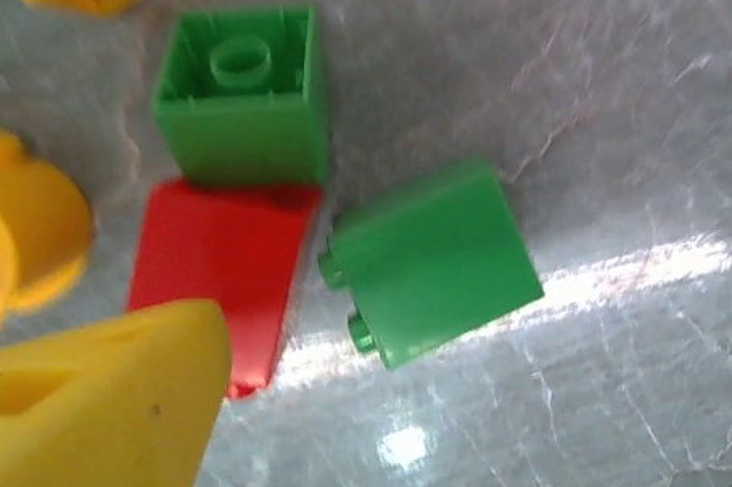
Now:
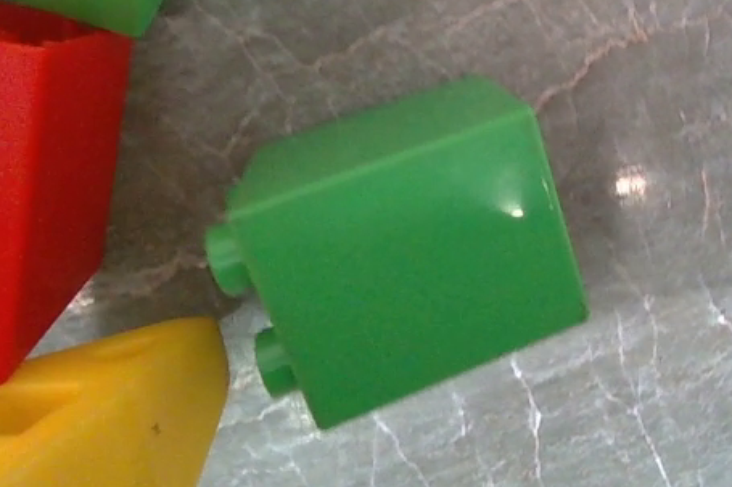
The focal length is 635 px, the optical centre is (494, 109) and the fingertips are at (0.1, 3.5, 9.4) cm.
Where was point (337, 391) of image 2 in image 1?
[395, 346]
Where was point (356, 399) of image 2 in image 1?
[406, 350]
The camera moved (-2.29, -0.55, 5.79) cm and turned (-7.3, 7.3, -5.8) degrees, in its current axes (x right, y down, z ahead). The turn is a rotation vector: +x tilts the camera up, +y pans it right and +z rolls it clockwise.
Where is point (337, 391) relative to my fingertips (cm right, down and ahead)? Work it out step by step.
Same point in image 1: (395, 346)
Lens distortion: small
With the camera's turn undone = (395, 346) rotated by (7.3, -7.3, 5.8) degrees = (296, 248)
Parallax in y = 248 − 391 = -143 px
Pixels from centre = 248 − 109 = 139 px
Depth = (focal length × move down − pixels from centre × move ahead) / parallax = (635 × (-0.55) − 139 × 5.79) / (-143) = (-349.25 − 804.81) / (-143) = -1154.06 / (-143) = 8.1 cm
Right of the camera = (x − centre x) × depth / focal length = (337 − 494) × 8.1 / 635 = -2.0 cm
Down from the camera = (y − centre y) × depth / focal length = (391 − 109) × 8.1 / 635 = 3.6 cm
Offset = (right, down, depth) − fingertips = (-2.0, 3.6, 8.1) − (0.1, 3.5, 9.4) = (-2.1, 0.1, -1.3) cm
Is that point where the fingertips would close? maybe
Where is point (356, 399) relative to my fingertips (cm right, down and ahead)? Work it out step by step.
Same point in image 1: (406, 350)
Lens distortion: small
With the camera's turn undone = (406, 350) rotated by (7.3, -7.3, 5.8) degrees = (307, 253)
Parallax in y = 253 − 399 = -146 px
Pixels from centre = 253 − 109 = 144 px
Depth = (focal length × move down − pixels from centre × move ahead) / parallax = (635 × (-0.55) − 144 × 5.79) / (-146) = (-349.25 − 833.76) / (-146) = -1183.01 / (-146) = 8.1 cm
Right of the camera = (x − centre x) × depth / focal length = (356 − 494) × 8.1 / 635 = -1.8 cm
Down from the camera = (y − centre y) × depth / focal length = (399 − 109) × 8.1 / 635 = 3.7 cm
Offset = (right, down, depth) − fingertips = (-1.8, 3.7, 8.1) − (0.1, 3.5, 9.4) = (-1.9, 0.2, -1.3) cm
Is that point where the fingertips would close? yes
